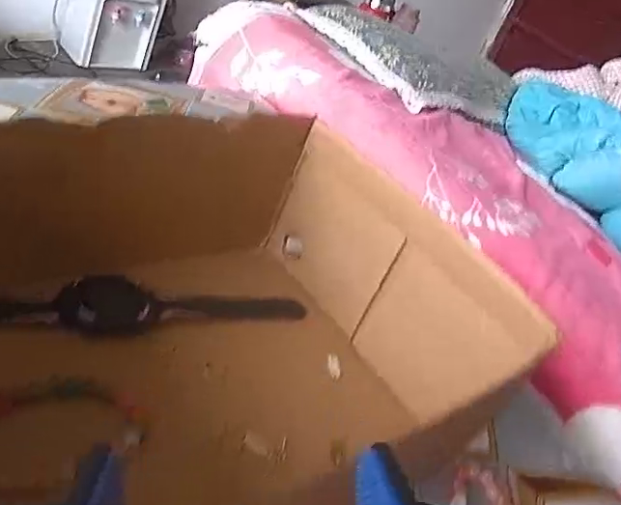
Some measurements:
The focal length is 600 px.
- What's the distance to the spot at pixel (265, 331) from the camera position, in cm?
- About 37.4 centimeters
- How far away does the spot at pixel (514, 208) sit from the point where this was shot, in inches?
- About 26.4 inches
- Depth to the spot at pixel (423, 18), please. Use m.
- About 2.713 meters
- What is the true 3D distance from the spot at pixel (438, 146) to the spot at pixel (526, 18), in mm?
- About 2612 millimeters
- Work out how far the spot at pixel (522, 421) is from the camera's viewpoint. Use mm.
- About 399 millimeters
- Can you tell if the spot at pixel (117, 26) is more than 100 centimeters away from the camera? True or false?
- True
